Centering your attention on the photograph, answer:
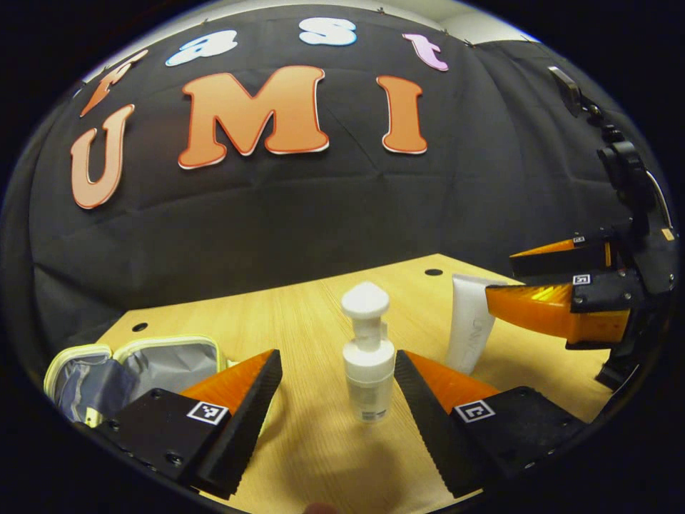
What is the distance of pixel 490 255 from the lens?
91.5cm

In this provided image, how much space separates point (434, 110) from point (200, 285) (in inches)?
39.26

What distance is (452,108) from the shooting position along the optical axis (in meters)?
0.606

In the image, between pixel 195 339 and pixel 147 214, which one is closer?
pixel 195 339

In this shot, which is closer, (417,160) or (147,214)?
(147,214)

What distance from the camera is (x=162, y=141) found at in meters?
0.373

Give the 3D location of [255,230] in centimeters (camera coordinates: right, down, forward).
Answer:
(-22.3, -7.9, 55.4)

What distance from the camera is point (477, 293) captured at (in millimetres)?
202

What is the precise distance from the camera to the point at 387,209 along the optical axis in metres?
0.677

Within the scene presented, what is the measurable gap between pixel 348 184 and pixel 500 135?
2.568 ft

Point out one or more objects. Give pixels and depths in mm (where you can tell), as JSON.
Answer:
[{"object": "white pump bottle", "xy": [367, 357], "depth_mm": 171}, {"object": "white tube", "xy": [472, 325], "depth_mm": 210}, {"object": "wooden table", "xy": [302, 314], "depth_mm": 497}, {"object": "small yellow-rimmed suitcase", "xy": [145, 364]}]

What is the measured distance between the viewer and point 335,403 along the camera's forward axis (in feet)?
0.816

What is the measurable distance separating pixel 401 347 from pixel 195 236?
567 mm

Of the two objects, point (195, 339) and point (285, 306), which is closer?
point (195, 339)

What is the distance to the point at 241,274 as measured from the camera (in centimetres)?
58.1

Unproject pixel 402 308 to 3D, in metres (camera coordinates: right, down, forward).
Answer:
(0.133, 0.127, 0.478)

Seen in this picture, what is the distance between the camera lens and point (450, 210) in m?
0.769

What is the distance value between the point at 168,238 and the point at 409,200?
0.727 m
